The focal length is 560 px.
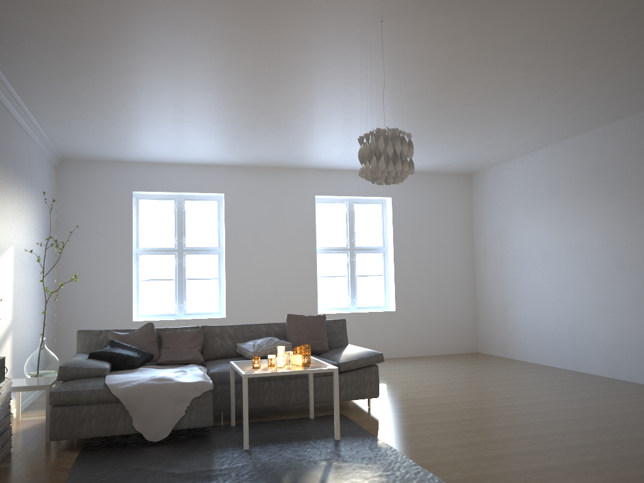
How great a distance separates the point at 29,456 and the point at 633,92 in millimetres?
5740

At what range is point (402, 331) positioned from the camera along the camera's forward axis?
328 inches

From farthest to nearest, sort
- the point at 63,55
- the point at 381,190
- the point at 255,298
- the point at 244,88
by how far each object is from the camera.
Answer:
1. the point at 381,190
2. the point at 255,298
3. the point at 244,88
4. the point at 63,55

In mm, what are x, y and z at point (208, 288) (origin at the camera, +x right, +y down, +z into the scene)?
(-1592, 542, 7821)

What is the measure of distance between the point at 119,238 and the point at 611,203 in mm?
5951

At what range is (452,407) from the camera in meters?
4.85

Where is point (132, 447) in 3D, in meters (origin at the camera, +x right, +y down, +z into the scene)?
(-1.31, 1.36, 3.84)

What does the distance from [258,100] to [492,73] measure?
205 cm

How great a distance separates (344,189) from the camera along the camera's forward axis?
27.0 ft

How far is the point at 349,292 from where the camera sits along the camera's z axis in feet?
27.5

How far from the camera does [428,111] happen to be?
5.52 metres

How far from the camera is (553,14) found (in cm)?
358

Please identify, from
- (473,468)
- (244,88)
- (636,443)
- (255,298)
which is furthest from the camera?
(255,298)

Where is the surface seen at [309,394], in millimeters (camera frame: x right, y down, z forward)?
(-106, 1189, 4593)

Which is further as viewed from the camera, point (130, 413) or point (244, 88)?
point (244, 88)

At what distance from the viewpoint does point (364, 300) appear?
27.8ft

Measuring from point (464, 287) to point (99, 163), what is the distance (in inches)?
220

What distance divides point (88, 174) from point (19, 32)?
149 inches

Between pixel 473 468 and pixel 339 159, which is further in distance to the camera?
pixel 339 159

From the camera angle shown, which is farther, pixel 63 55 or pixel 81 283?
pixel 81 283

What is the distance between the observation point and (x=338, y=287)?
27.5ft

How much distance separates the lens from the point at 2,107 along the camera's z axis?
185 inches

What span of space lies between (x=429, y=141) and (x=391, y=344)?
3.14 meters
